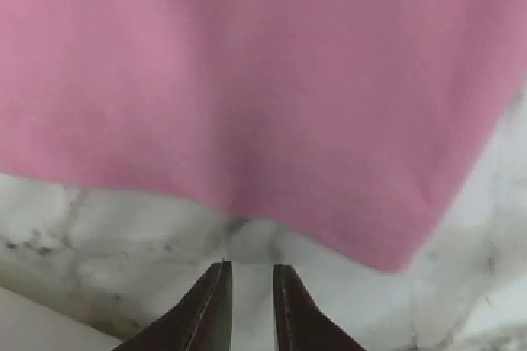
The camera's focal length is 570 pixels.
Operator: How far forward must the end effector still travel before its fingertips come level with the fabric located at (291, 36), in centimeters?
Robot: 1.3 centimeters
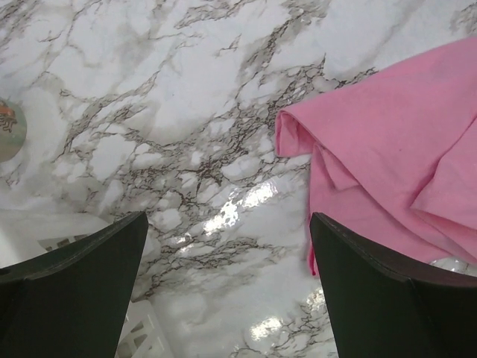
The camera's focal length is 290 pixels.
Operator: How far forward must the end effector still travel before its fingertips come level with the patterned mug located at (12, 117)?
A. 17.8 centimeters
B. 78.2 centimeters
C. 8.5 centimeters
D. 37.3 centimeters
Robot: A
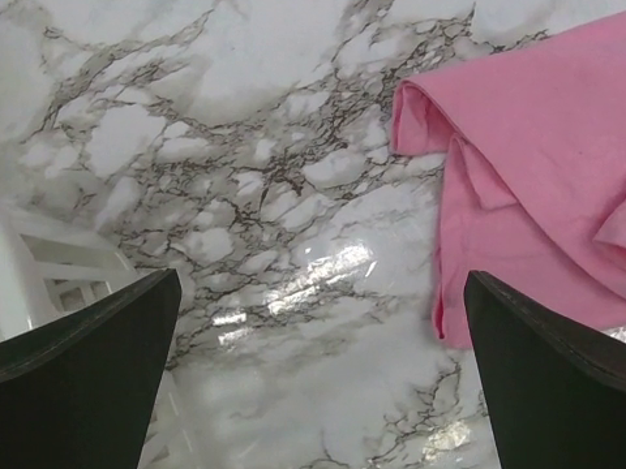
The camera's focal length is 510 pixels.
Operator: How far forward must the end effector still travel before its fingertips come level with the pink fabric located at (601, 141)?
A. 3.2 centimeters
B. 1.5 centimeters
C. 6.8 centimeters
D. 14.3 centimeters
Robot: D
